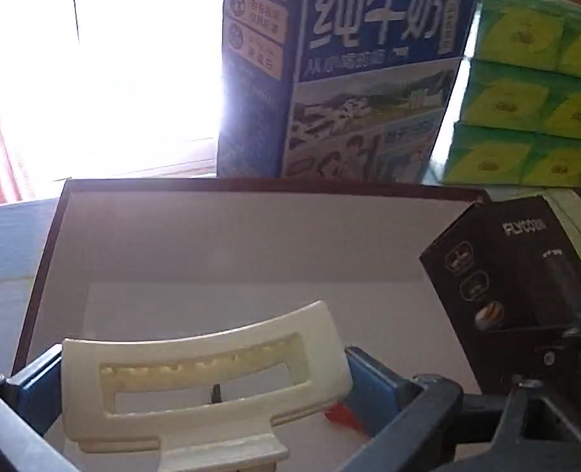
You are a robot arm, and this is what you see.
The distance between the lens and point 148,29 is 139.3 cm.
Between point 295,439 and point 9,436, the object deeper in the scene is point 295,439.
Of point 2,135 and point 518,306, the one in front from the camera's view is point 518,306.
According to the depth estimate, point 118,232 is 35.8 cm from the camera.
